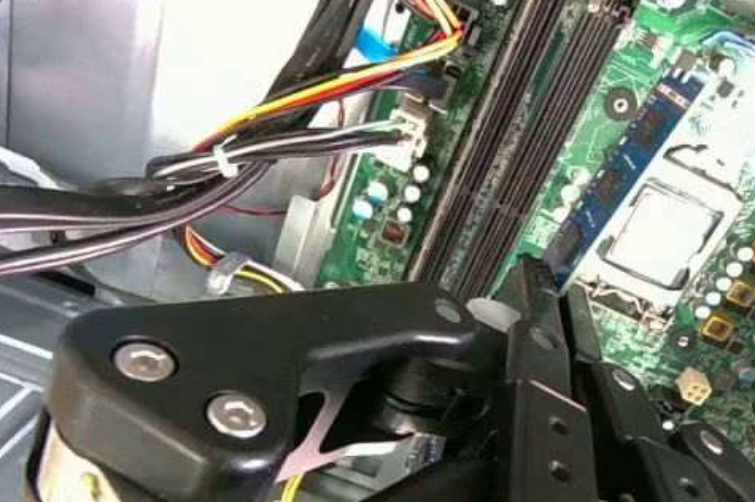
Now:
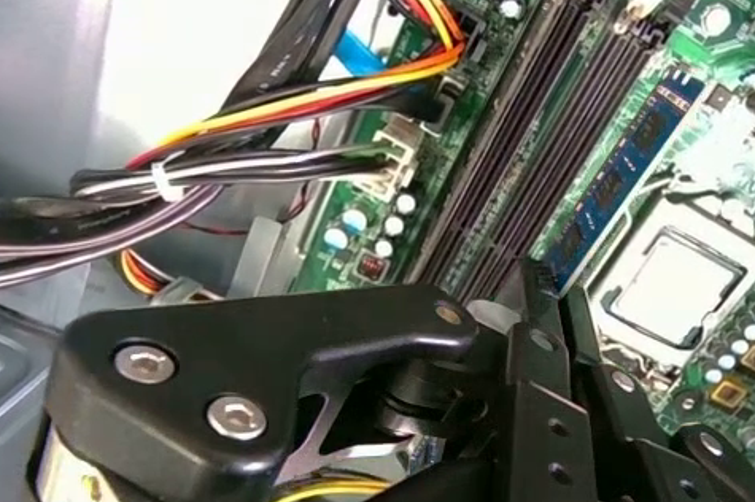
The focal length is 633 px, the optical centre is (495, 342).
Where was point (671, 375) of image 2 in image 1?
[665, 315]
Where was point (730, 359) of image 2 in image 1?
[716, 296]
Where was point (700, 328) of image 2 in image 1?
[687, 269]
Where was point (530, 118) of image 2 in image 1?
[522, 91]
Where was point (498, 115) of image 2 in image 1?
[494, 89]
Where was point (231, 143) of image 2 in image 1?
[275, 125]
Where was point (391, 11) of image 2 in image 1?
[399, 9]
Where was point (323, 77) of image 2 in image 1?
[347, 65]
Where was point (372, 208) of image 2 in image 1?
[392, 181]
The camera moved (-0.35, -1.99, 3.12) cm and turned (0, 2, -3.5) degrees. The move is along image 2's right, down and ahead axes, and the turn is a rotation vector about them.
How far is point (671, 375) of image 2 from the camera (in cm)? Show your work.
Same point in image 1: (665, 315)
Lens distortion: small
Without the rotation = (665, 315) rotated by (0, -2, 3.5) degrees = (643, 325)
Shift in y = 325 - 375 = -50 px
Pixels from centre = 325 - 342 = -17 px
Depth = (focal length * move down - pixels from centre * move ahead) / shift = (633 * (-1.99) - (-17) * 3.12) / (-50) = (-1259.67 - (-53.04)) / (-50) = -1206.63 / (-50) = 24.1 cm
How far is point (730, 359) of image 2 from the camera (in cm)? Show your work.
Same point in image 1: (716, 296)
Lens distortion: small
Without the rotation = (716, 296) rotated by (0, -2, 3.5) degrees = (694, 309)
Shift in y = 309 - 359 = -50 px
Pixels from centre = 309 - 342 = -33 px
Depth = (focal length * move down - pixels from centre * move ahead) / shift = (633 * (-1.99) - (-33) * 3.12) / (-50) = (-1259.67 - (-102.96)) / (-50) = -1156.71 / (-50) = 23.1 cm
